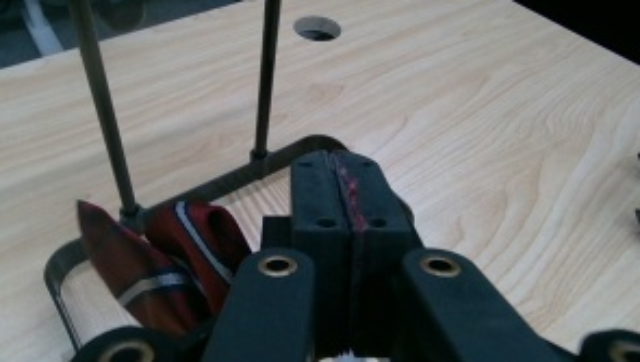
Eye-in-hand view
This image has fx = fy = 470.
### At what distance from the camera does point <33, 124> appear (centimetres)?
34.2 centimetres

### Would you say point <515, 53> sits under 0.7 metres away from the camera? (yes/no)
Yes

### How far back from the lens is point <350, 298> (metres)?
0.084 metres

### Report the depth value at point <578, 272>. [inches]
12.5 inches

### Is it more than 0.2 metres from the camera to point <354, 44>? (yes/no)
Yes

